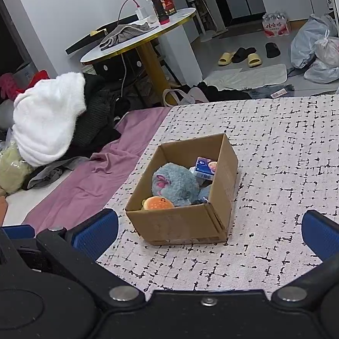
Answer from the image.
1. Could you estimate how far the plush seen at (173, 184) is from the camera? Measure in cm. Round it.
53 cm.
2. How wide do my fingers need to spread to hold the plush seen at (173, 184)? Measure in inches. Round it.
4 in.
